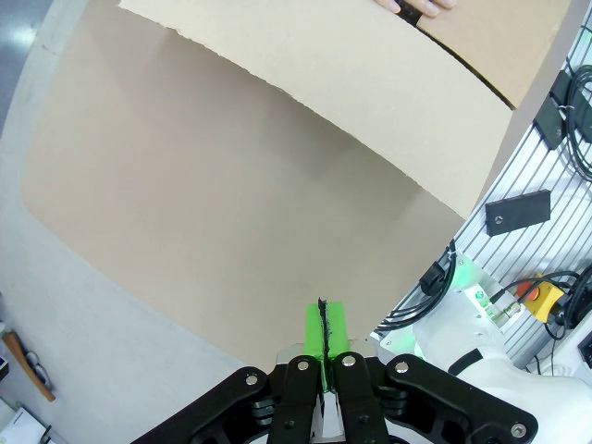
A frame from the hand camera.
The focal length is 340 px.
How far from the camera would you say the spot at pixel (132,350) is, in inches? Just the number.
62.3

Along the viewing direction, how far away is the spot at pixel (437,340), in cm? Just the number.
51.1

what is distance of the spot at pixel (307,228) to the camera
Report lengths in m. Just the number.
0.413

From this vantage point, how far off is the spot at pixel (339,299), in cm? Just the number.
44.2

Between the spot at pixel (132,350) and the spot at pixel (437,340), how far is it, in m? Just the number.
1.615

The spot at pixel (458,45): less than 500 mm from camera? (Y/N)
Y

